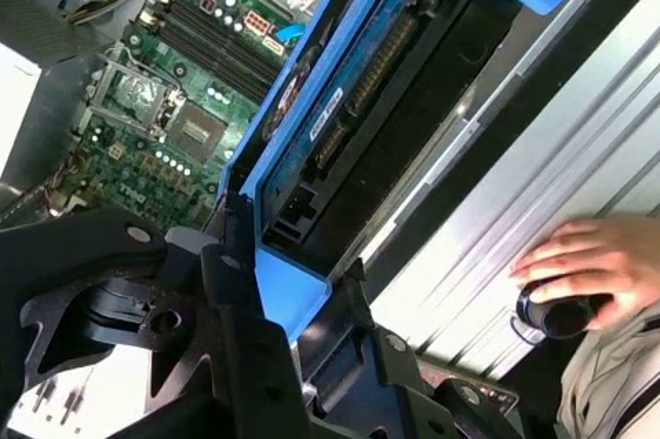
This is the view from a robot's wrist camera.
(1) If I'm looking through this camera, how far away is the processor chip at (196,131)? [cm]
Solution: 48.0 cm
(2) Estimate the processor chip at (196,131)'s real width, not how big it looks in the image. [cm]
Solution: 4.2 cm
